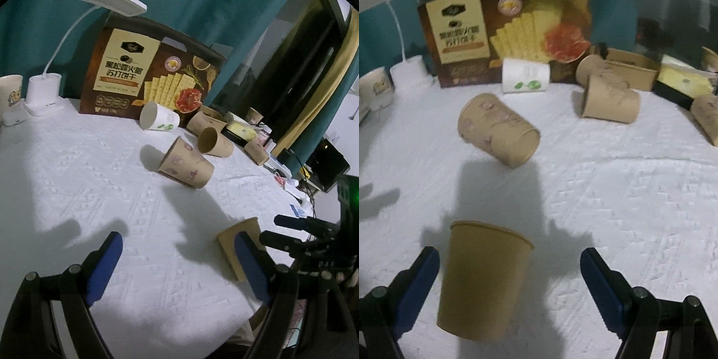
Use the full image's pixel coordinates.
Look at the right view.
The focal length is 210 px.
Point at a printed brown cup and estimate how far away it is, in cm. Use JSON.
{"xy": [498, 130], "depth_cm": 22.1}
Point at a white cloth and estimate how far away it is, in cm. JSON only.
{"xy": [624, 202], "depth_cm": 20.5}
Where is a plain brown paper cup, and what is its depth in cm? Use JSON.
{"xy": [484, 277], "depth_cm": 11.7}
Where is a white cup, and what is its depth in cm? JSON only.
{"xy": [525, 75], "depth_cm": 32.4}
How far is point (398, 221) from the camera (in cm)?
22.8
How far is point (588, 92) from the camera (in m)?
0.251
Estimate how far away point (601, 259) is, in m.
0.095
